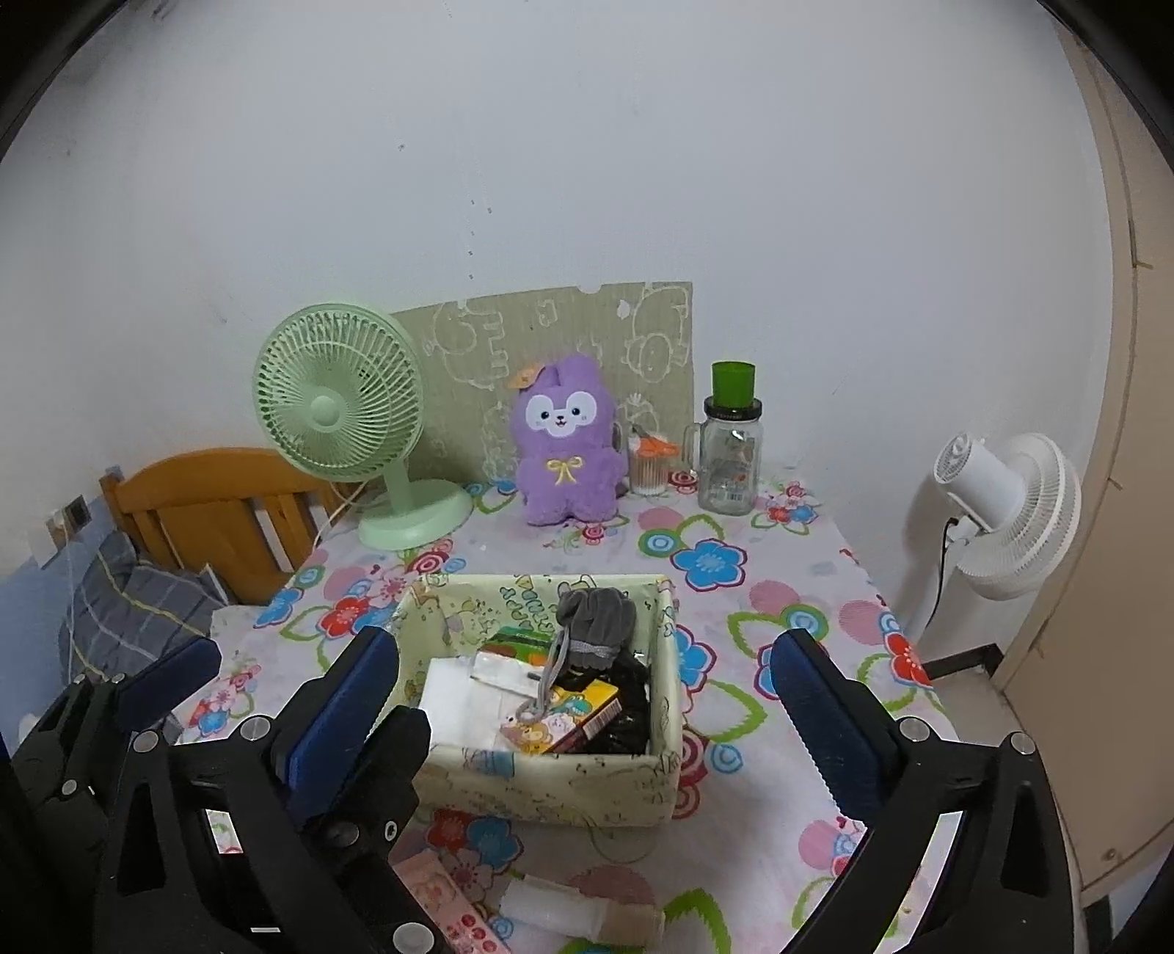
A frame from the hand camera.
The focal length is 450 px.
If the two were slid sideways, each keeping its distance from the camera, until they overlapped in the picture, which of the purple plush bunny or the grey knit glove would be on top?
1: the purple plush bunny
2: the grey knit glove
2
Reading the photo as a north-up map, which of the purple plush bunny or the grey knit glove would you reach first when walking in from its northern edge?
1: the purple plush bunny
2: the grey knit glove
1
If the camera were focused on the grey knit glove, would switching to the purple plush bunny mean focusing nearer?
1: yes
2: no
2
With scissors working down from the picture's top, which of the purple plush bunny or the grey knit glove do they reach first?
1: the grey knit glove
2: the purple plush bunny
2
